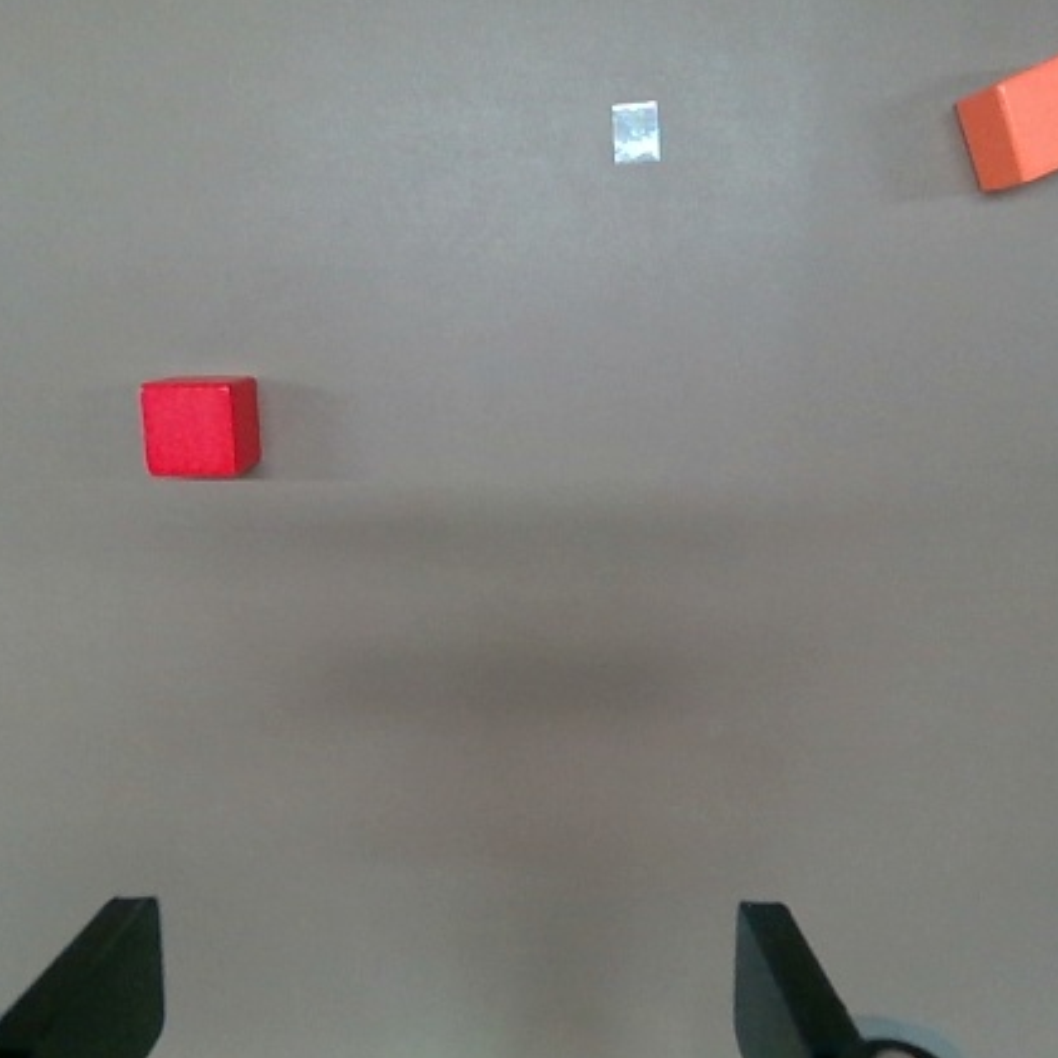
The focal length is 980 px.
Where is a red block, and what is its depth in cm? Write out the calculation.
Location: (200, 419)
Opposite edges: (145, 430), (258, 426)
Apparent size = sqrt((258 - 145)**2 + (430 - 426)**2) = 113 px
Physical size ~ 6.0 cm
Depth = focal length * physical size / apparent size = 980 * 6.0 / 113 = 52.0 cm
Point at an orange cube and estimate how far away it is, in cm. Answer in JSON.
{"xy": [1046, 117], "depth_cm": 46.7}
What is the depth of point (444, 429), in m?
0.560
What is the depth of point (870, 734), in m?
0.602
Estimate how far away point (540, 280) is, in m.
0.538
